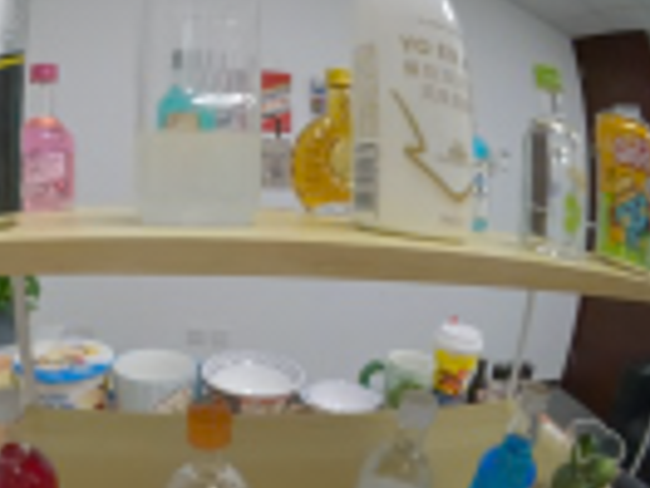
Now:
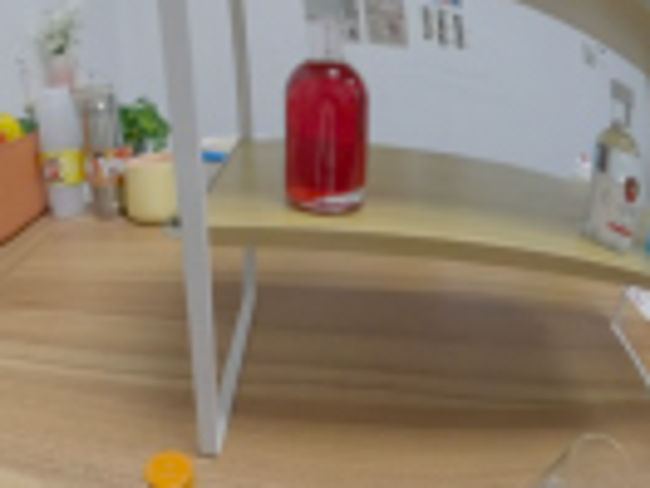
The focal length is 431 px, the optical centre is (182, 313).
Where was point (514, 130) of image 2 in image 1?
hidden
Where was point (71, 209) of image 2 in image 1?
out of view
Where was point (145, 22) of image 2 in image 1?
hidden
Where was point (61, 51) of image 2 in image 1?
out of view
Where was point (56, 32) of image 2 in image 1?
out of view
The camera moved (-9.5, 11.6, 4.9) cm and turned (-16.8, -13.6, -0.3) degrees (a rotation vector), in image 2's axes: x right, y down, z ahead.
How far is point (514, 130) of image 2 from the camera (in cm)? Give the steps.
Match in image 1: hidden, so can't triangulate
Depth by eye ≈ 143.9 cm
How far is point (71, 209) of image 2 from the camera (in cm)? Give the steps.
Match in image 1: out of view, so can't triangulate
Depth by eye ≈ 67.9 cm
